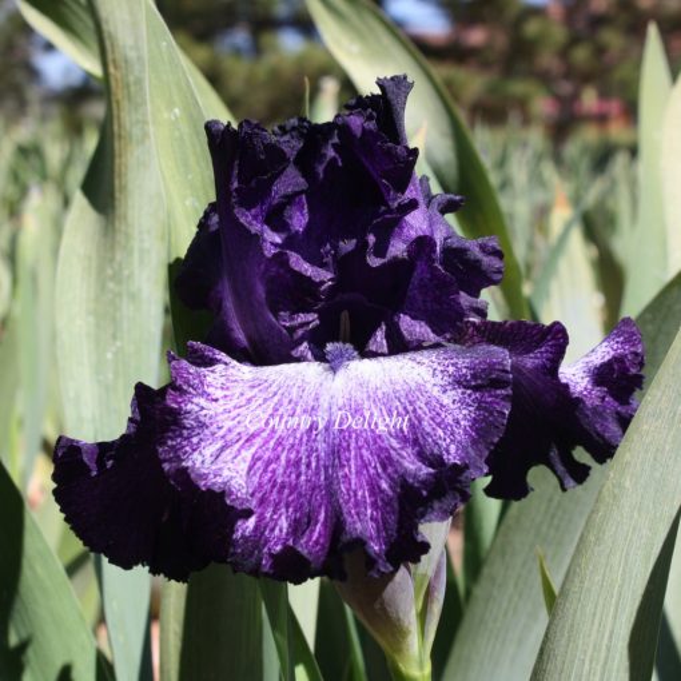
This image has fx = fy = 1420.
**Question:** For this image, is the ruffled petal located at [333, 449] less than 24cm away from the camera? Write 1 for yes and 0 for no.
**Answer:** 0

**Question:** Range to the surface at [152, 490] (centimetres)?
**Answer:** 36.6cm

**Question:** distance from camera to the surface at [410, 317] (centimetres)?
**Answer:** 37.5cm

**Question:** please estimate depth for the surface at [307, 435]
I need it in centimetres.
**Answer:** 33.9cm

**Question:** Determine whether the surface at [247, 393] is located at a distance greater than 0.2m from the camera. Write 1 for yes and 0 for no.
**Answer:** 1

